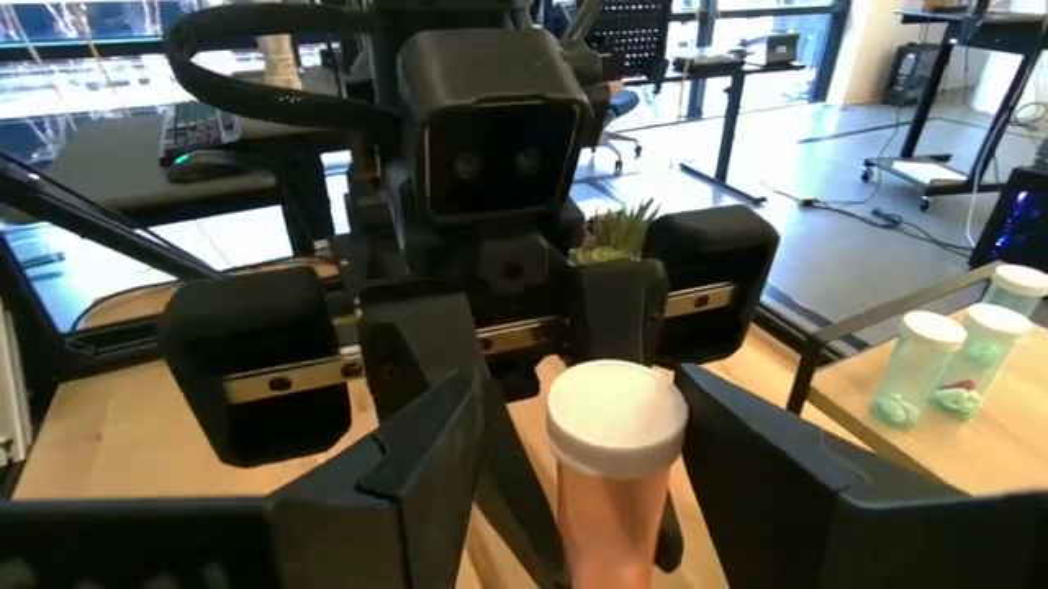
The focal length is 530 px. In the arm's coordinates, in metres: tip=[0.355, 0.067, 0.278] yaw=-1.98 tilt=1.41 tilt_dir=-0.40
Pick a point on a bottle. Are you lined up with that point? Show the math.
Bottle: at (614, 429)
Spot straight below the gripper: (586, 385)
Offset right in the image ≈ 0.005 m
Offset up in the image ≈ -0.014 m
Image right, in the arm's axes = (cos(yaw), sin(yaw)) = (cos(-1.98), sin(-1.98)) = (-0.398, -0.917)
Image up, in the arm's axes = (-sin(yaw), cos(yaw)) = (0.917, -0.398)
Move = offset right * image right + offset up * image up = 0.005 * (-0.398, -0.917) + (-0.014) * (0.917, -0.398) = (-0.015, 0.001) m
New position = tip + move = (0.355, 0.067) + (-0.015, 0.001) = (0.340, 0.068) m
Length of the move = sqrt((-0.015)^2 + 0.001^2) = 0.015 m
Lined up (within 0.02 m)? 0.015 < 0.02, so yes
